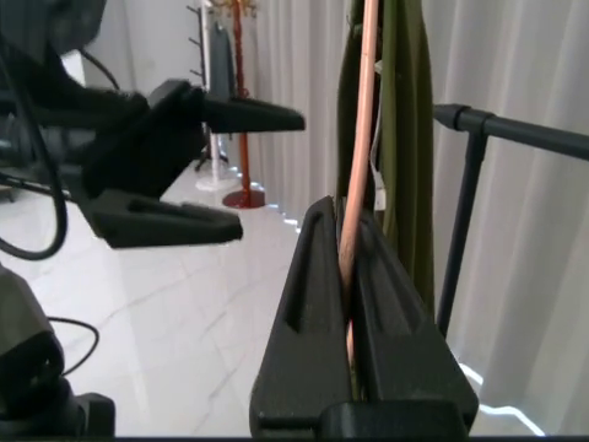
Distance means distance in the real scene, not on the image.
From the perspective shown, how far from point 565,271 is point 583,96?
501 millimetres

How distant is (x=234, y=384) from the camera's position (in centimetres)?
151.2

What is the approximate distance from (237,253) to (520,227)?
1.656 meters

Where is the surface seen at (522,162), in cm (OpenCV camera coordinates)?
(68.3, -17.5, 116.4)

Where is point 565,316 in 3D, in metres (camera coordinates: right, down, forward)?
(0.815, 0.286, 1.162)

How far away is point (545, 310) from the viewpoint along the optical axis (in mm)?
1224

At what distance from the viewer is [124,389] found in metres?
1.494

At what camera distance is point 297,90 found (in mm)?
2298

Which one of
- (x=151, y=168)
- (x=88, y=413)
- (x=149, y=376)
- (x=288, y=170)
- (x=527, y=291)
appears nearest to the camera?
(x=151, y=168)

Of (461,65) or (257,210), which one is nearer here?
(461,65)

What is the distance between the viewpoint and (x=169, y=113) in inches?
10.87

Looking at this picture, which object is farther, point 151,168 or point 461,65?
point 461,65

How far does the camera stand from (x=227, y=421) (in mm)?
1367

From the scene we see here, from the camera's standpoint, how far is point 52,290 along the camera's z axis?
209.6 cm

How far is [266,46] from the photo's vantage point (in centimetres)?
258.0

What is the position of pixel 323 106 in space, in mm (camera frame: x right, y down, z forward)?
(153, -598, 2063)

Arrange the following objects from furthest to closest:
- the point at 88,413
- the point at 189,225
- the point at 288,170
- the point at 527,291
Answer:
the point at 288,170
the point at 527,291
the point at 88,413
the point at 189,225

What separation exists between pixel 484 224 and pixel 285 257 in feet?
4.171

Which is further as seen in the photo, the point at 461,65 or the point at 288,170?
the point at 288,170

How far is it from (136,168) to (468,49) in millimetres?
1315

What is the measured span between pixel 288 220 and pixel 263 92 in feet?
2.986

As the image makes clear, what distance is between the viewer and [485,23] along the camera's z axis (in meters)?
1.191

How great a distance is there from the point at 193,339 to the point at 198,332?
0.055m
